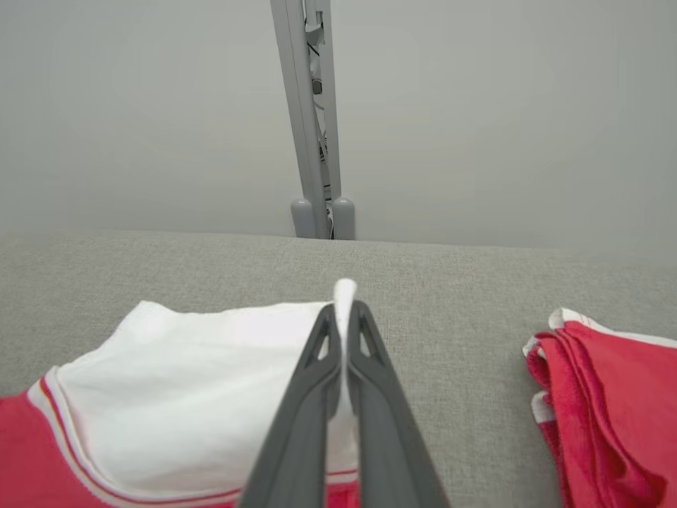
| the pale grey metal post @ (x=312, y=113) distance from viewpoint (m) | 0.499 |
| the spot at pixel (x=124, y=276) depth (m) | 0.309 |
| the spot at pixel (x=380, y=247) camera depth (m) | 0.339 |
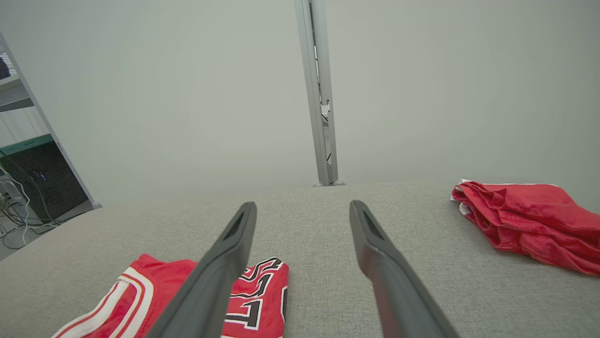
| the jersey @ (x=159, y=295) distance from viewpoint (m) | 0.242 |
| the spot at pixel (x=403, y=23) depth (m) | 0.559 |
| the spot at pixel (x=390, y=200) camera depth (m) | 0.382 |
